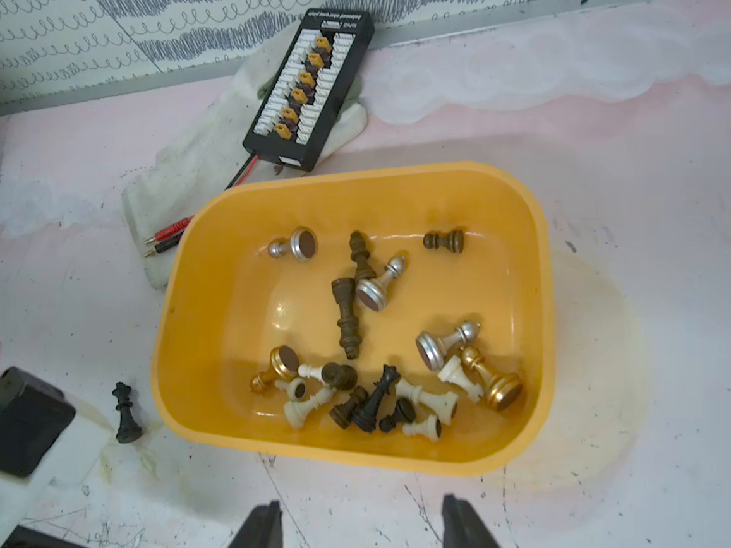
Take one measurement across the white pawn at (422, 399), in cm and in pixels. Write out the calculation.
Physical size ~ 4.0 cm
Edges: (394, 390), (455, 410)
Size in the image = sqrt((455 - 394)**2 + (410 - 390)**2) = 64 px
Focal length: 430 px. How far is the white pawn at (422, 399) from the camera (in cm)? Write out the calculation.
Depth = focal length * physical size / size in the image = 430 * 4.0 / 64 = 26.9 cm
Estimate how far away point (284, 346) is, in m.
0.307
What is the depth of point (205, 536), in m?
0.301
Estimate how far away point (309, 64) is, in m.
0.374
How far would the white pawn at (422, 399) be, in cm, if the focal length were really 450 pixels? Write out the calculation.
Depth = focal length * physical size / size in the image = 450 * 4.0 / 64 = 28.1 cm
